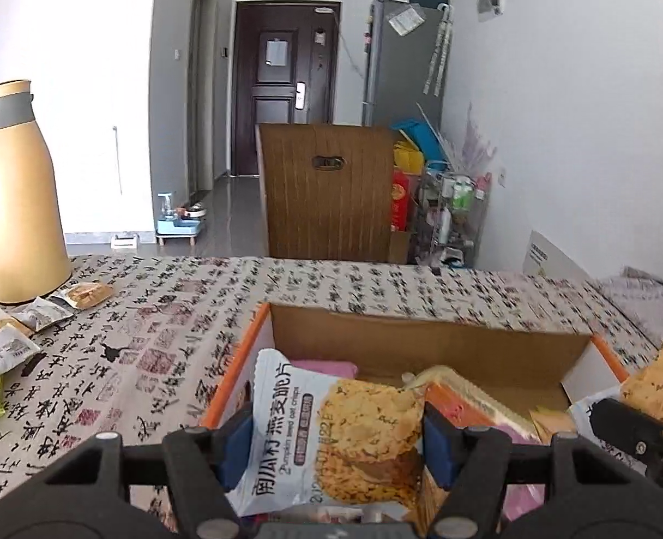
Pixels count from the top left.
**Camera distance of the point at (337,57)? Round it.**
4.0 m.

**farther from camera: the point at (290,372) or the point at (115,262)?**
The point at (115,262).

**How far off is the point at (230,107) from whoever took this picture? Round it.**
4.2 m.

